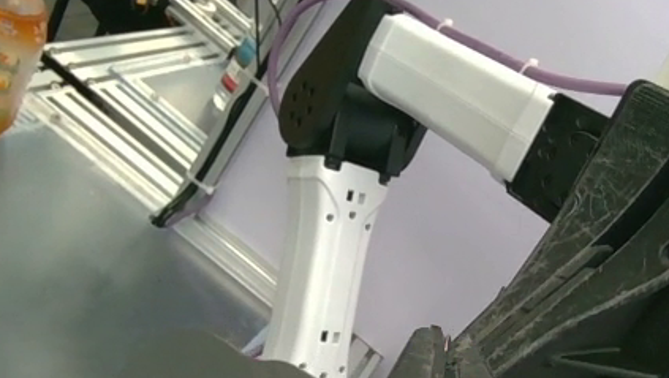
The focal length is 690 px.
Let me know the depth of the spot at pixel column 73, row 313. No need to be exact. Answer: about 66 cm
Which object lies further away from the lens, the spot at pixel column 668, row 138 or the spot at pixel column 257, row 217? Answer: the spot at pixel column 257, row 217
Could you check which is nearer to the camera, the spot at pixel column 309, row 38 or the spot at pixel column 92, row 29? Answer: the spot at pixel column 309, row 38
